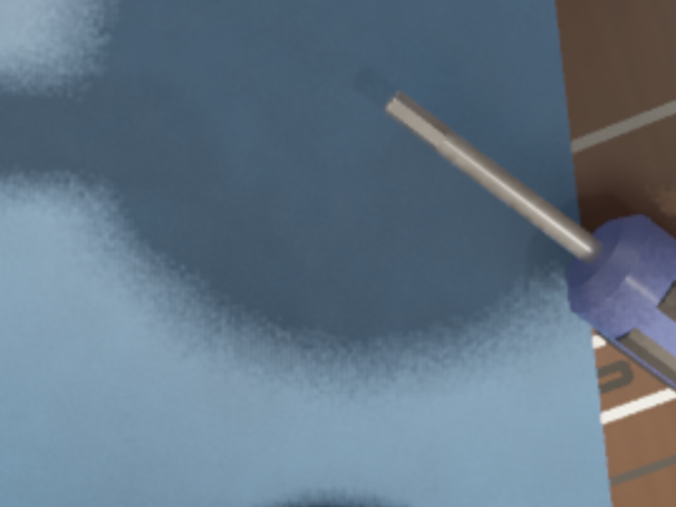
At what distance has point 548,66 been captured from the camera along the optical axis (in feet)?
0.75

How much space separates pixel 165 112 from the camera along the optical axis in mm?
231

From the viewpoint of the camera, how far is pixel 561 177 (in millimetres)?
234

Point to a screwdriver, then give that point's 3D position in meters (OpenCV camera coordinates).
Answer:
[662,303], at (0.051, 0.008, 0.220)

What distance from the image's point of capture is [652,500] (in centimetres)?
25.7

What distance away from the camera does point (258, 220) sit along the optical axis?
0.24m

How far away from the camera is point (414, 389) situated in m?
0.25

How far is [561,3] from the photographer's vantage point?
0.734ft
